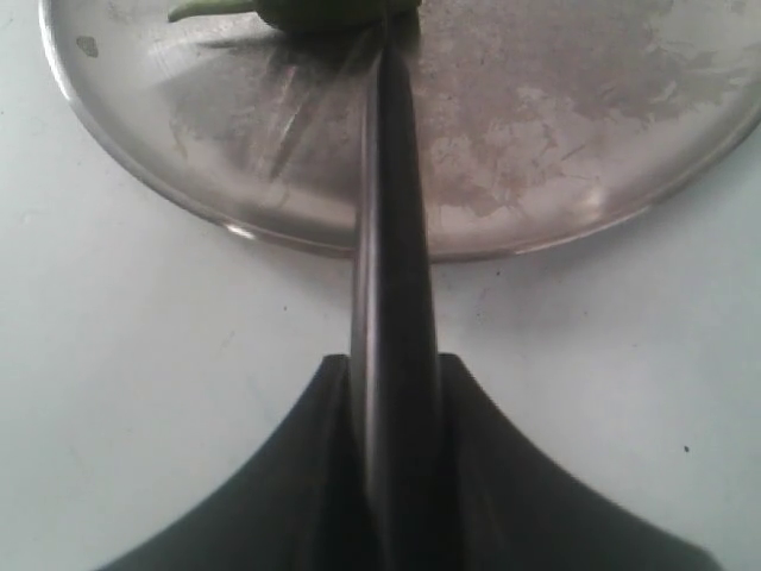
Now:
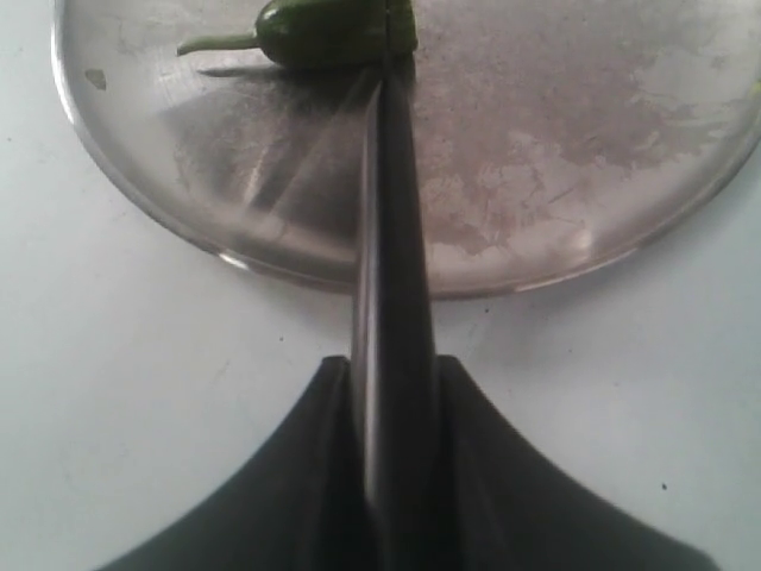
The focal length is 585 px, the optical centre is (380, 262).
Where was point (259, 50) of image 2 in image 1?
[255, 13]
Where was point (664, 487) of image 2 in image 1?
[685, 449]
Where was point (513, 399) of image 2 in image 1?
[526, 362]
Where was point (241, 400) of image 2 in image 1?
[250, 371]
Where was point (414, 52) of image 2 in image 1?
[417, 8]
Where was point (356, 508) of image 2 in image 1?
on the gripper
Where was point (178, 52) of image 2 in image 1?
[170, 18]
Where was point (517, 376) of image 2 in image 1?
[530, 339]
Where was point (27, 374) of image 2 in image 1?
[34, 350]
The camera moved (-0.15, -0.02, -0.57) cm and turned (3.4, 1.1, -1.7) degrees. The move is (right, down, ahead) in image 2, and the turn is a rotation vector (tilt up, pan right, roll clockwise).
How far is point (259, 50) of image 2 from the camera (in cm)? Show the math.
Same point in image 1: (255, 13)
Lens distortion: small
Without the rotation = (255, 13) rotated by (-3.4, -1.1, 1.7) degrees = (253, 48)
Parallax in x = 253 - 259 = -6 px, too small to triangulate
Estimated depth ≈ 23.2 cm
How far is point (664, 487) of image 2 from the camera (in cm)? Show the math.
Same point in image 1: (685, 449)
Lens distortion: small
Without the rotation = (685, 449) rotated by (-3.4, -1.1, 1.7) degrees = (671, 495)
Parallax in y = 495 - 487 = 8 px, too small to triangulate
Estimated depth ≈ 16.1 cm
